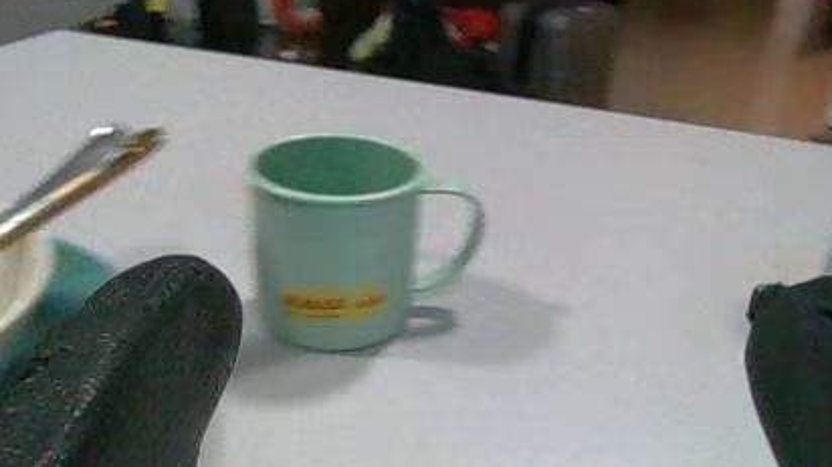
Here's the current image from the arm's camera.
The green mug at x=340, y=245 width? Approx. 0.110 m.
